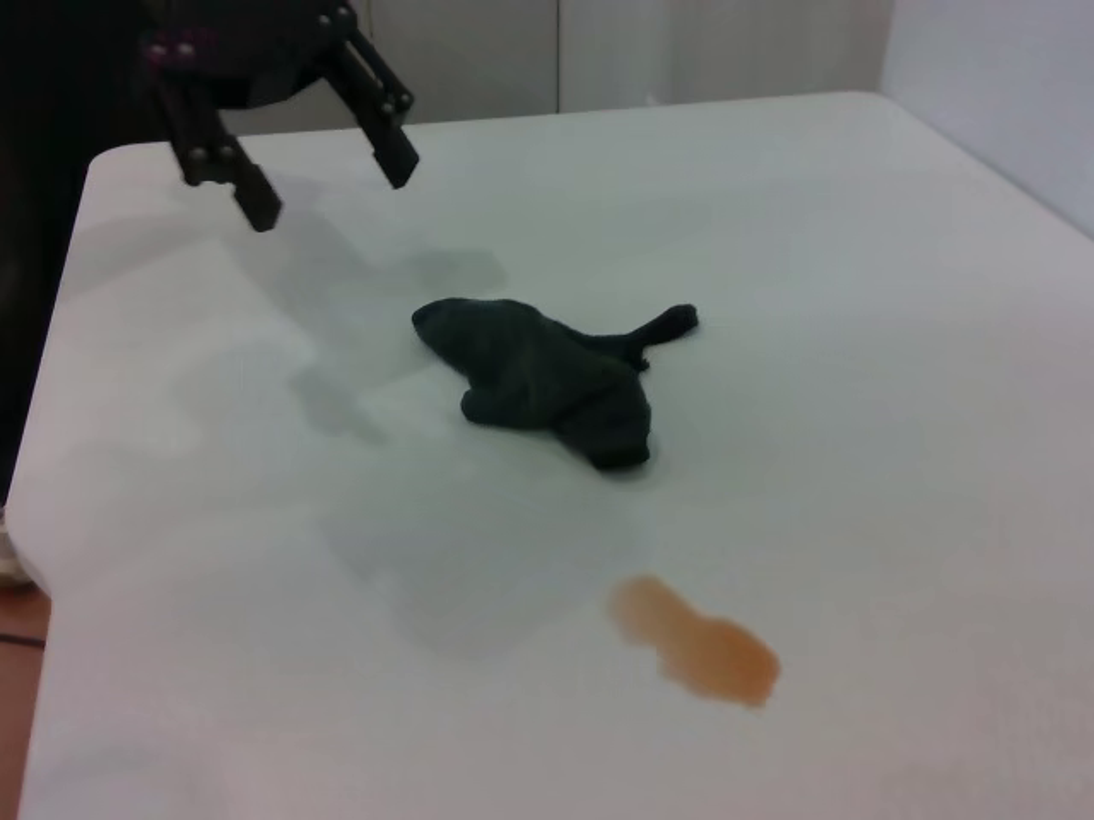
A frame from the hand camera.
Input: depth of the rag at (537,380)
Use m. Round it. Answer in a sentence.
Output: In camera coordinates, the rag at (537,380) has a depth of 0.45 m.
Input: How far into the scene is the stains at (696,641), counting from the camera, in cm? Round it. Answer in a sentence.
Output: In this image, the depth of the stains at (696,641) is roughly 37 cm.
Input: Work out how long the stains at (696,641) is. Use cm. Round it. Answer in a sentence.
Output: The true length of the stains at (696,641), not its pixel size, is 7 cm.
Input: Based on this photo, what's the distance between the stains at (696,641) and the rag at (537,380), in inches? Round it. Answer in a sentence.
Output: Measured point to point, the stains at (696,641) and the rag at (537,380) are 5 in apart.
